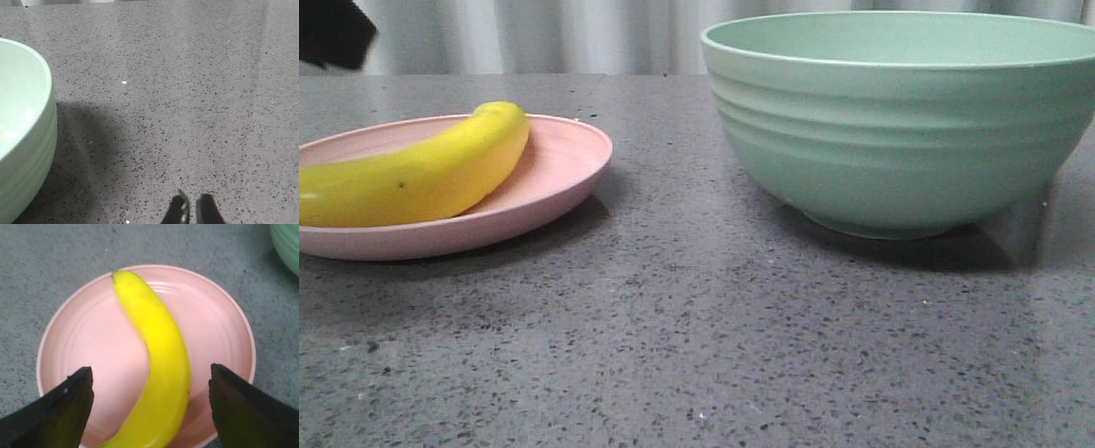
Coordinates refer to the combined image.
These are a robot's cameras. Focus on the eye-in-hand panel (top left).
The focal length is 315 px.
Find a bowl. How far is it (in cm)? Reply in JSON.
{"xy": [9, 132], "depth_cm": 29.6}
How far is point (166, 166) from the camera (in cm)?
28.4
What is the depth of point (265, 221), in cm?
24.3
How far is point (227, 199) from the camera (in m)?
0.26
